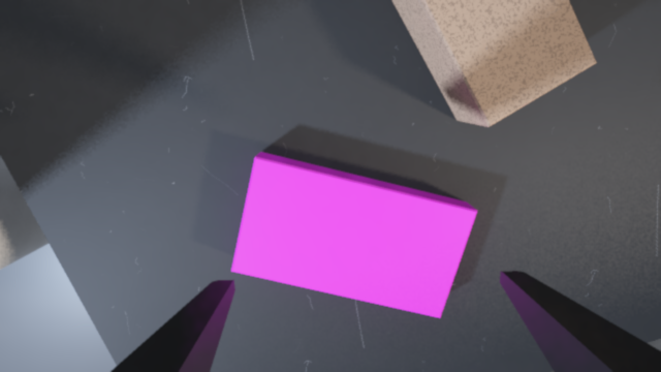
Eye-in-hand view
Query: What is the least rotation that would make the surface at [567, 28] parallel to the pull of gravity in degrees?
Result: 90
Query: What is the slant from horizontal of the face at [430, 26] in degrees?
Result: 89
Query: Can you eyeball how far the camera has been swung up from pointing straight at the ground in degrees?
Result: 13
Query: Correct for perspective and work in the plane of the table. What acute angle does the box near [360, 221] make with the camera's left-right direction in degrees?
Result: 14
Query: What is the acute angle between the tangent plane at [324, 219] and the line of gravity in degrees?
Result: 90
